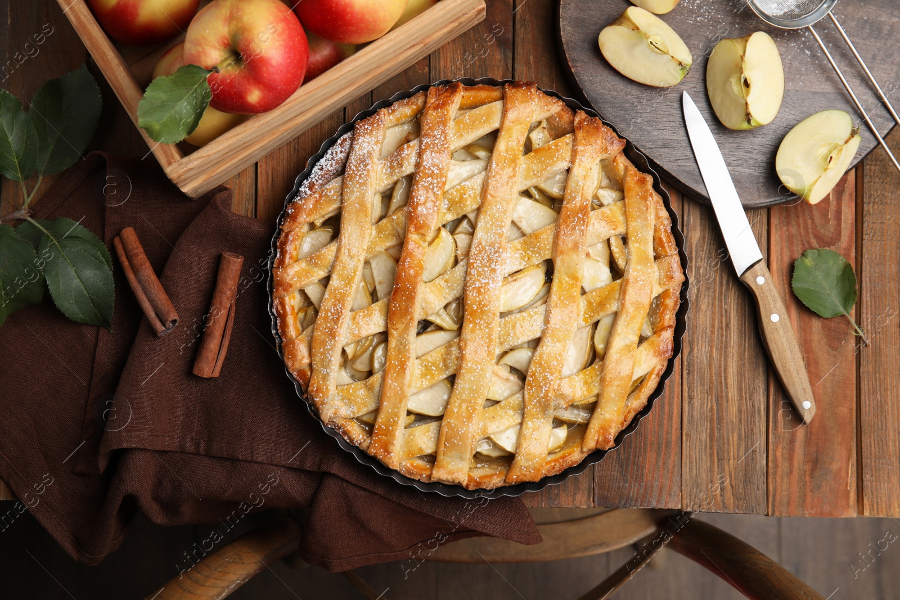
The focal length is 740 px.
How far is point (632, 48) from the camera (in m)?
0.502
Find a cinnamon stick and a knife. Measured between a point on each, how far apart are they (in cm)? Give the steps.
Cinnamon stick: at (219, 317), depth ≈ 48.2 cm
Knife: at (749, 265), depth ≈ 51.1 cm
Offset across the image ≈ 35.7 cm
Depth offset = 51.1 - 48.2 = 2.9 cm
Straight-line distance = sqrt(offset across the image^2 + depth offset^2) = sqrt(35.7^2 + 2.9^2) = 35.8 cm
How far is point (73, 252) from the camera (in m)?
0.472
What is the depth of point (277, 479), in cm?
48.3
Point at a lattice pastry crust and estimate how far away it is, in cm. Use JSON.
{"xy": [479, 284], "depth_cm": 45.1}
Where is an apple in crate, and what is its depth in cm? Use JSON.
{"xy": [210, 114], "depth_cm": 45.2}
